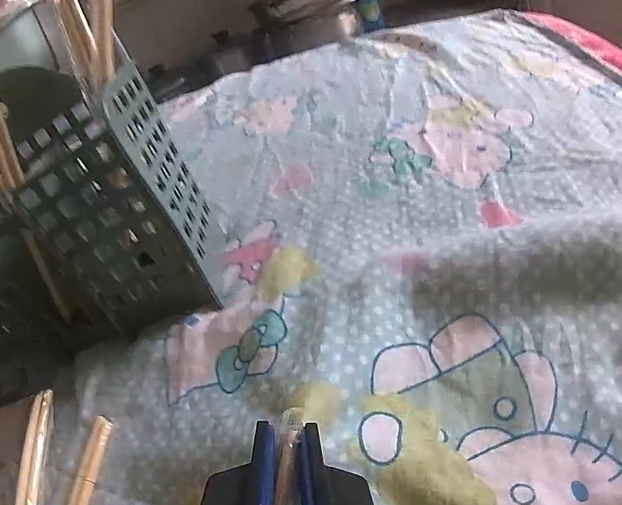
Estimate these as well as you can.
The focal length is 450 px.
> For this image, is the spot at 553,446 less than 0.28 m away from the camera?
Yes
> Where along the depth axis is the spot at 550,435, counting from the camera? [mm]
119
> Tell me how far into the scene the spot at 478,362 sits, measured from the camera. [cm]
15.0
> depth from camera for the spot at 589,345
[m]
0.139
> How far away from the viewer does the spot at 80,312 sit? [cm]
22.1
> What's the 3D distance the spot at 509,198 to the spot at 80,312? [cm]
23.6
